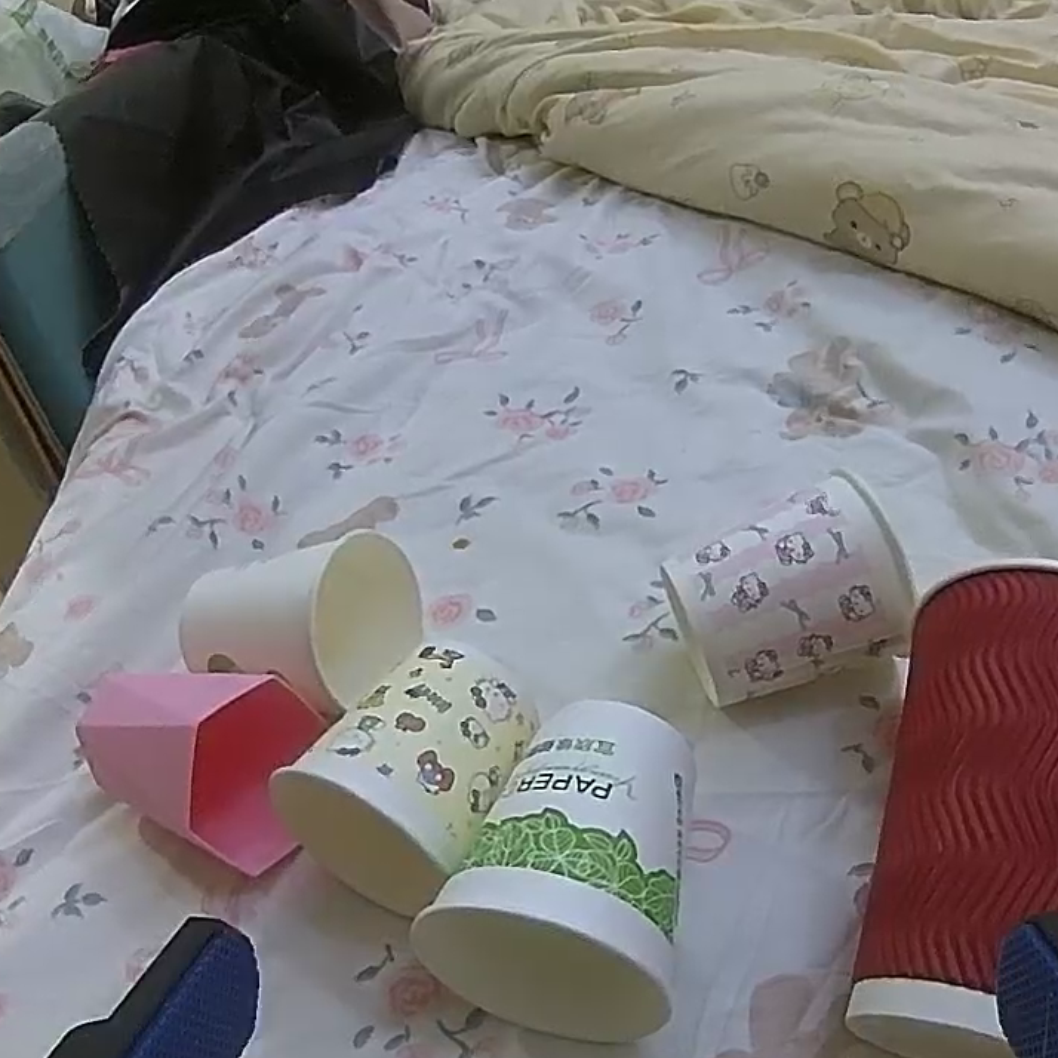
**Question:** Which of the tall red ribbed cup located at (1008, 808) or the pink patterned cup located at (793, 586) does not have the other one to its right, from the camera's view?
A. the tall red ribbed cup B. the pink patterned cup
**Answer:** A

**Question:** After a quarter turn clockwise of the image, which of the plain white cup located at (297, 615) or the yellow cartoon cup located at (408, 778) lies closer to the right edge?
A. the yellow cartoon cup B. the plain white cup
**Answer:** B

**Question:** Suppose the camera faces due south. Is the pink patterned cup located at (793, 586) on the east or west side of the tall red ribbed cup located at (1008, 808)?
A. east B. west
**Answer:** A

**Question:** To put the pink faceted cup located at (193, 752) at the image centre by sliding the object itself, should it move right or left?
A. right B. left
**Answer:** A

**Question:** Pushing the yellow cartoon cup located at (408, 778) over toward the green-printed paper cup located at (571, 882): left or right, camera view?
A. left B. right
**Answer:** B

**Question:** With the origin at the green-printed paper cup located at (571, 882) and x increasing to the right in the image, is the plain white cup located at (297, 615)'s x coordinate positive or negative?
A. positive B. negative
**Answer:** B

